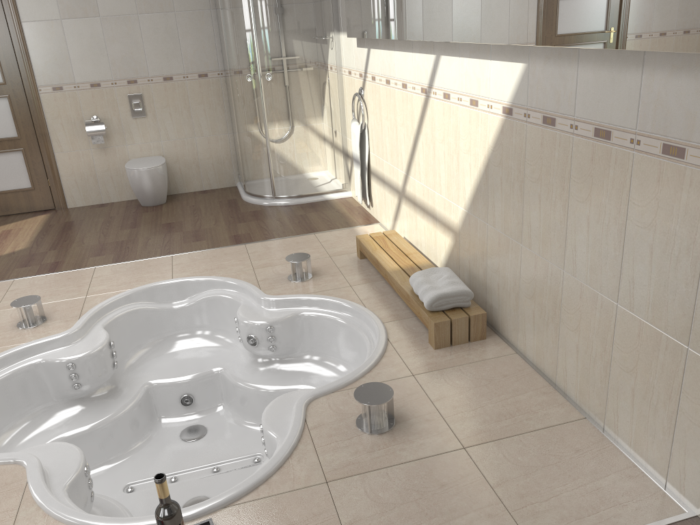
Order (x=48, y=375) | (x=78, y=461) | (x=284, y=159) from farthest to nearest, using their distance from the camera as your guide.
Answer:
(x=284, y=159) → (x=48, y=375) → (x=78, y=461)

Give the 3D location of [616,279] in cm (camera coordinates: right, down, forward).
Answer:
(87, 6, 198)

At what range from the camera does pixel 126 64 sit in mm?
5212

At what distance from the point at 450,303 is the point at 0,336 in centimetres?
235

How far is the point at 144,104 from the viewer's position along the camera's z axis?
5.36 metres

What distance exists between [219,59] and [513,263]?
3.80 metres

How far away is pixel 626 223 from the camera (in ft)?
6.20

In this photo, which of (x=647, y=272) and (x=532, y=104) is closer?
(x=647, y=272)

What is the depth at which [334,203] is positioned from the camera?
5068 millimetres

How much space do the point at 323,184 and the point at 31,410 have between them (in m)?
2.87

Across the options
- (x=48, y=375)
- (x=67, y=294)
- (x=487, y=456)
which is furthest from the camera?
(x=67, y=294)

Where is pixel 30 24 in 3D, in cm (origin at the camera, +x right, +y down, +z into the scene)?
(-260, -194, 493)

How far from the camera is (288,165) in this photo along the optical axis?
16.5 ft

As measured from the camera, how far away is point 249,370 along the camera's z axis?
136 inches

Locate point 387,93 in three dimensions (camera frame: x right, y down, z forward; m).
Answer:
(0.24, -1.08, 3.89)

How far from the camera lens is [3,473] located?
2179 millimetres

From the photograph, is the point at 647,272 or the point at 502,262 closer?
the point at 647,272

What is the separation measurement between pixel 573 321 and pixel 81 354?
7.68ft

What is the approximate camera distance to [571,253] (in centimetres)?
220

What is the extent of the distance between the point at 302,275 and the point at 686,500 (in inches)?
90.2

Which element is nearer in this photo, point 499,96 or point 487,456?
point 487,456

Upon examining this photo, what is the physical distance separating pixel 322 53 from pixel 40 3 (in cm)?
233

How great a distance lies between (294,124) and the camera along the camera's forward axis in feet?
16.1
